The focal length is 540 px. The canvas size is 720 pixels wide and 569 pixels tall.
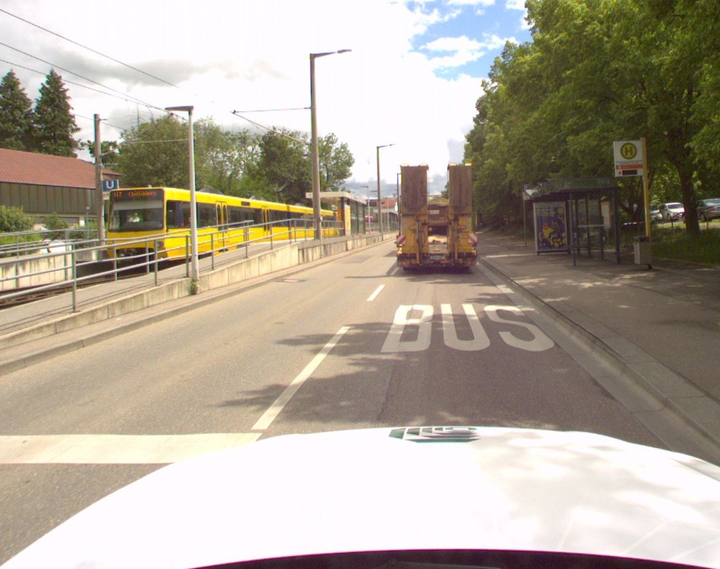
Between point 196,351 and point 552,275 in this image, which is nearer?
point 196,351

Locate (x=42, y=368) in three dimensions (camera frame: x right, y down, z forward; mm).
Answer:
(-3481, 876, 6680)

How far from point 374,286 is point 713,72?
29.8ft

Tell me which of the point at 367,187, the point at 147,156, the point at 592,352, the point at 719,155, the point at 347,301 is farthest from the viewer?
the point at 367,187

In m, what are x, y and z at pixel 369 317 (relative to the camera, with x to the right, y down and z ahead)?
(0.22, 0.52, 9.09)

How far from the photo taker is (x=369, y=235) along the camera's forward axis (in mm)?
43220

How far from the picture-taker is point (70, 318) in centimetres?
846

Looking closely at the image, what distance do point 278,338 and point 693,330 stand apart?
17.9ft

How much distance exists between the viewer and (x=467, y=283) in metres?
14.1

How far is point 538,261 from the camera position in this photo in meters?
18.0

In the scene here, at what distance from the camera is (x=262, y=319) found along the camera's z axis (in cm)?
946

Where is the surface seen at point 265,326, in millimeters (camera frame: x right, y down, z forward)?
(-1408, 607, 8776)

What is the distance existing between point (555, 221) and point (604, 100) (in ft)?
17.4

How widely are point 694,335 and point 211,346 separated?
5975mm

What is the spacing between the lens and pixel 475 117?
43614mm

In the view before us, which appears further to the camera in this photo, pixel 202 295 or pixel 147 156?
pixel 147 156

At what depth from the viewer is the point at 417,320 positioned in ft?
29.0

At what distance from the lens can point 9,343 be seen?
7.40 meters

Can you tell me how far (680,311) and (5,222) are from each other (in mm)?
29958

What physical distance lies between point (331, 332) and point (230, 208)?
22744mm

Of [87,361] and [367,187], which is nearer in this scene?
[87,361]

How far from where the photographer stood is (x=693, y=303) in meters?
7.81

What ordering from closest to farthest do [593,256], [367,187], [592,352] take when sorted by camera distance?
1. [592,352]
2. [593,256]
3. [367,187]
